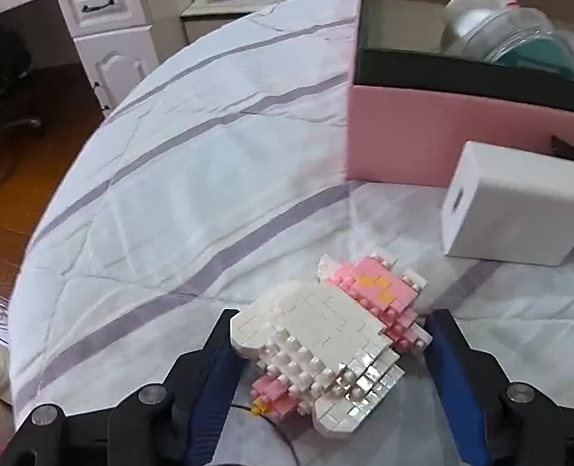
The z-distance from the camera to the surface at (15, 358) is 12.3 cm.
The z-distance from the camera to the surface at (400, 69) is 11.6 cm.
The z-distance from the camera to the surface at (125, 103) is 20.8 cm.
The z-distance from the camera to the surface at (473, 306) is 11.7 cm.
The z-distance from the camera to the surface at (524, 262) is 12.3 cm.
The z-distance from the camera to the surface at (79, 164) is 18.0 cm.
